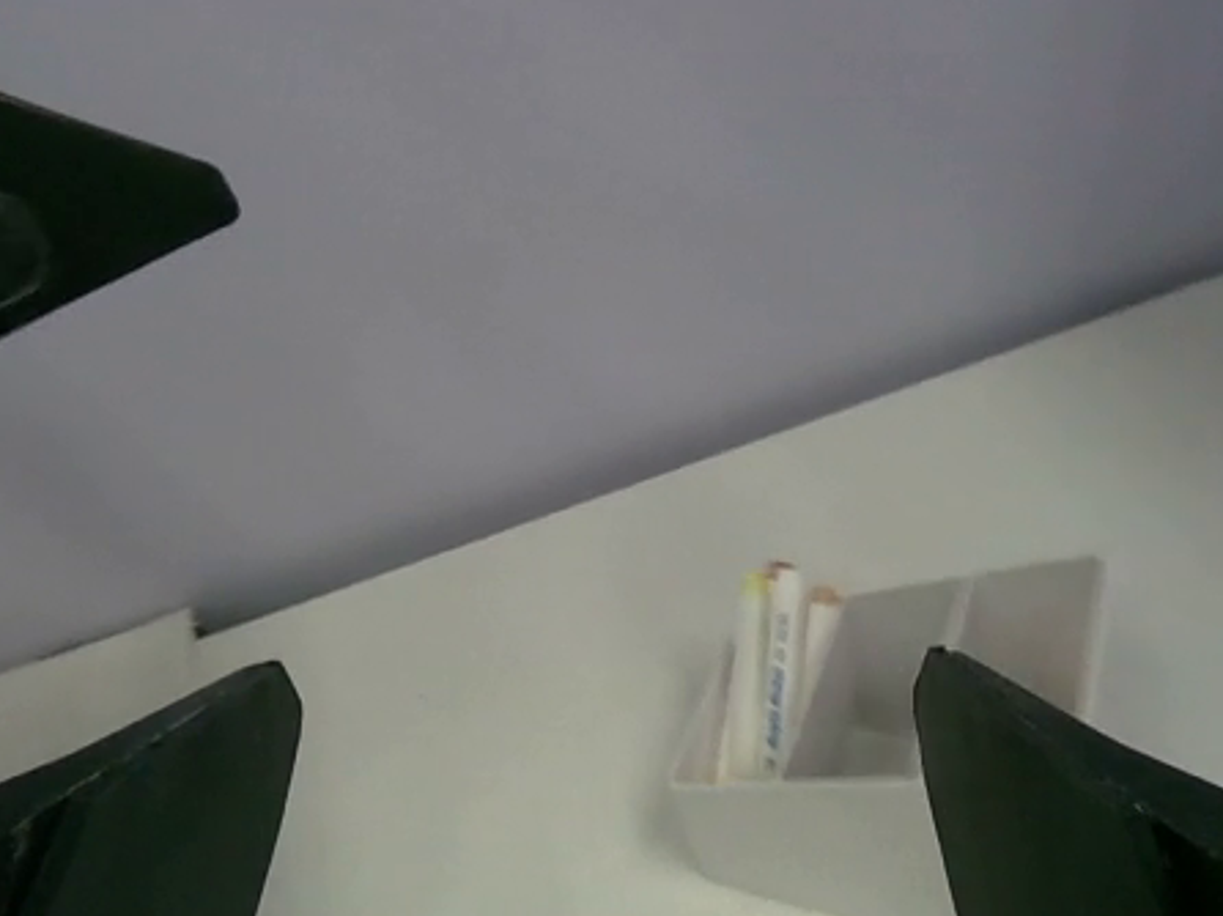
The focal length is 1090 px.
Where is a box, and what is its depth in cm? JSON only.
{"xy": [834, 837], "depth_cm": 39.2}
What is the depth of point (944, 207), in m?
0.635
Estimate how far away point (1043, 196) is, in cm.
65.1
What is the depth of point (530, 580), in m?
0.613
